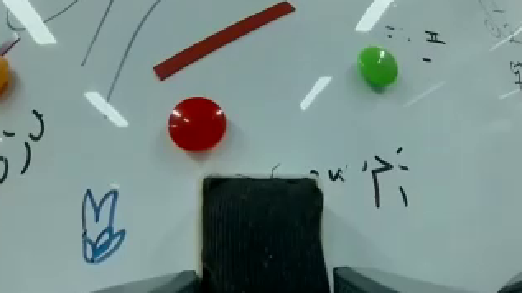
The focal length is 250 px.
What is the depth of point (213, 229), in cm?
9.1
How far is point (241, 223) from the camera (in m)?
0.091
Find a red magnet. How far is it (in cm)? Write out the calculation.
Location: (196, 119)
Edges: (168, 124), (226, 124)
Size in the image = 226 − 168 = 58 px
Real size ≈ 2.9 cm
Distance = focal length × real size ÷ size in the image = 250 × 2.9 ÷ 58 = 12.5 cm
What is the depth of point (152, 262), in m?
0.110
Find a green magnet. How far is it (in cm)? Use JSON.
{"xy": [376, 63], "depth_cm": 15.0}
